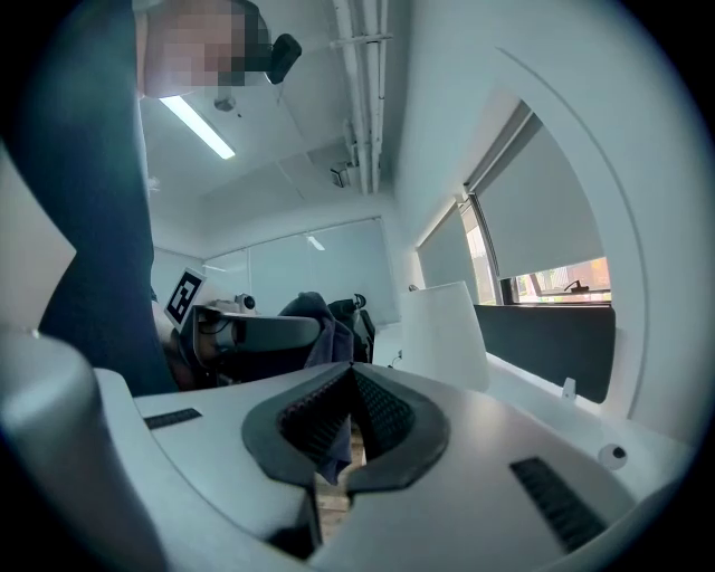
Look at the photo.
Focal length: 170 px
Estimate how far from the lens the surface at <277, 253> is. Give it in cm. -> It's roughly 291.5 cm from the lens.
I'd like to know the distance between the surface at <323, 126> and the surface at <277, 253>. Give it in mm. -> Roughly 2299 mm in a straight line.
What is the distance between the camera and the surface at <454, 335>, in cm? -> Estimated at 21.4 cm.
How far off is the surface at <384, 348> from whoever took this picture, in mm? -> Around 1259 mm.
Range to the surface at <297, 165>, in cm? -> Depth: 289.6 cm.
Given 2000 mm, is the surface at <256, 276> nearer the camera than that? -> No.
